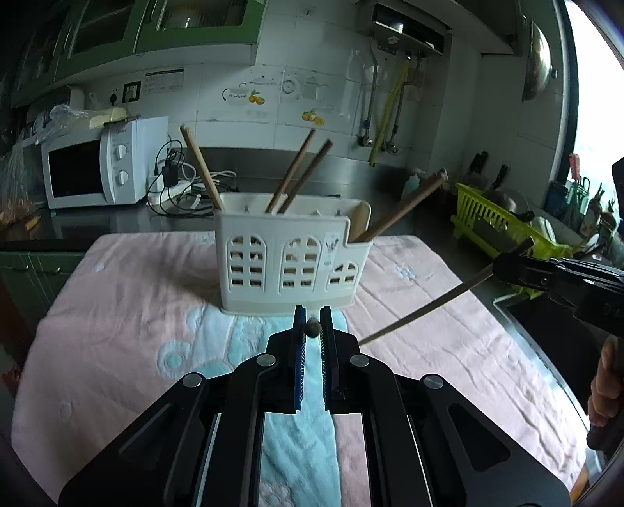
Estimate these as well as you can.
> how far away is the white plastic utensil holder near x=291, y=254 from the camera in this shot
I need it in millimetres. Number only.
269
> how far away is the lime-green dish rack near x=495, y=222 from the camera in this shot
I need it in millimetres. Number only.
564
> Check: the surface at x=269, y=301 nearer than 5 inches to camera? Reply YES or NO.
NO.
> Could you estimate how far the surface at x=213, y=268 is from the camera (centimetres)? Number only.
37.0
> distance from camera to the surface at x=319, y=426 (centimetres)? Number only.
18.8
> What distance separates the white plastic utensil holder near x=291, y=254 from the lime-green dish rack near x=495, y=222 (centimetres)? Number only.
64.3
